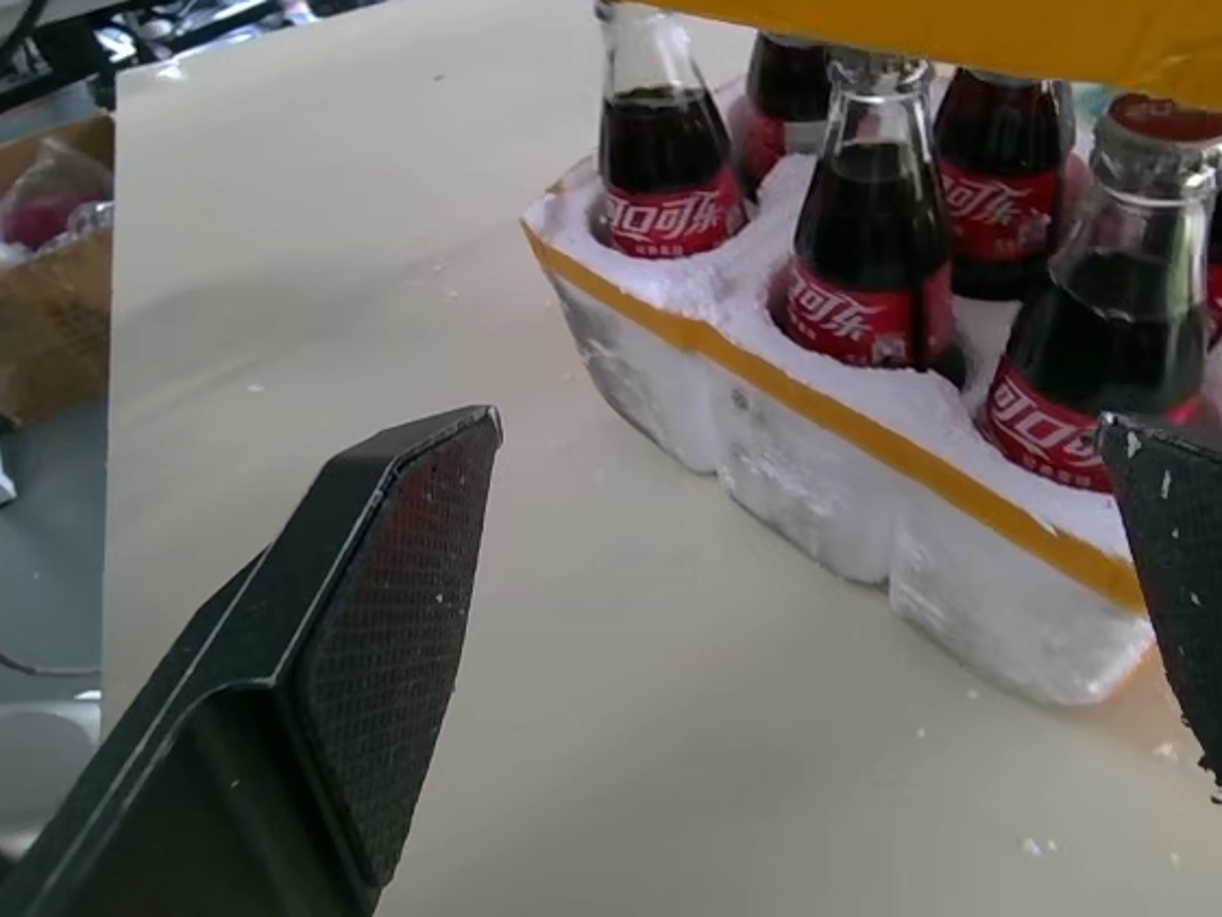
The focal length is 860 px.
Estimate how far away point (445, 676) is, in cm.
8.2
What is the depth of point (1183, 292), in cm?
19.3
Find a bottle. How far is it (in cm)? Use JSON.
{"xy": [1111, 334], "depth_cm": 19.7}
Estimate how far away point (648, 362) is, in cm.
31.3
